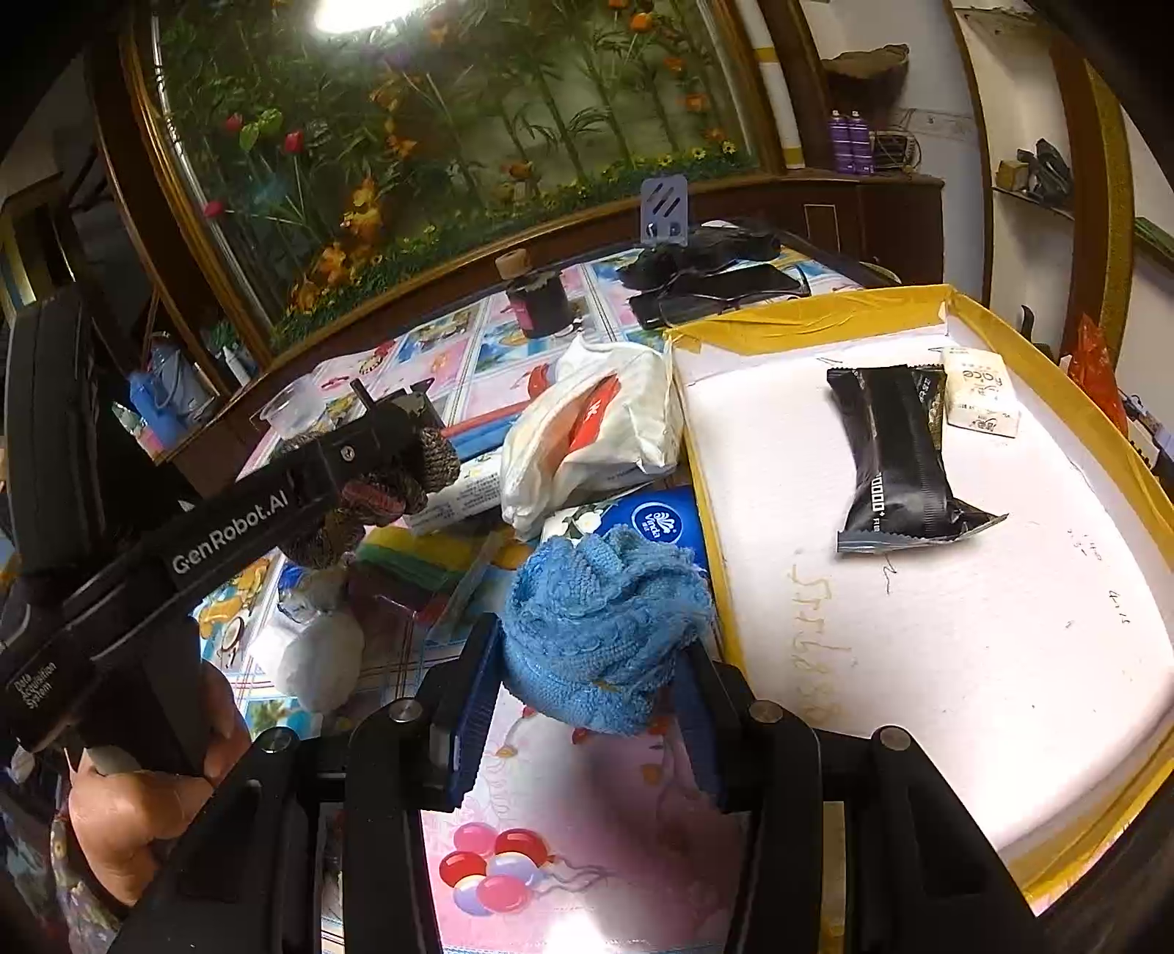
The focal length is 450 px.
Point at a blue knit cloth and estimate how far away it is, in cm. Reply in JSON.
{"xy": [596, 617], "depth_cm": 10.4}
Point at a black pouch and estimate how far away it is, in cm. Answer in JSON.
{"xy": [902, 505], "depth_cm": 14.2}
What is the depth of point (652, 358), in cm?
17.9
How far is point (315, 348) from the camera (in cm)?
124.0
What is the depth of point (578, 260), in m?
0.633
